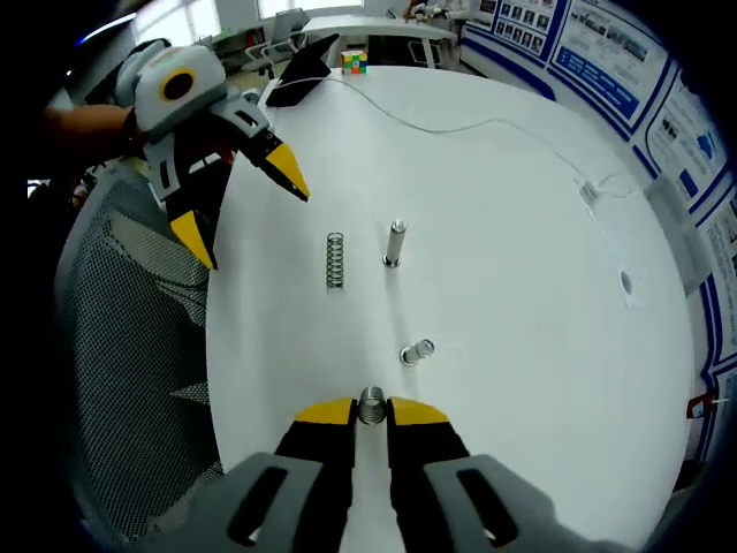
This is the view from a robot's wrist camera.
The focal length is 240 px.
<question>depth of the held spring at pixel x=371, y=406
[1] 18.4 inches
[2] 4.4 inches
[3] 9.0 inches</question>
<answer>[2]</answer>
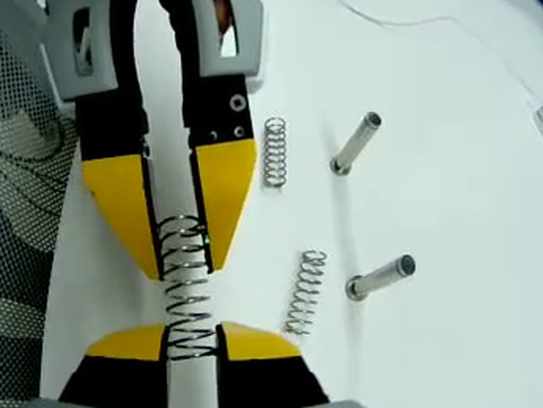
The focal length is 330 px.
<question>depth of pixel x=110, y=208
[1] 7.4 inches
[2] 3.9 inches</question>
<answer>[2]</answer>
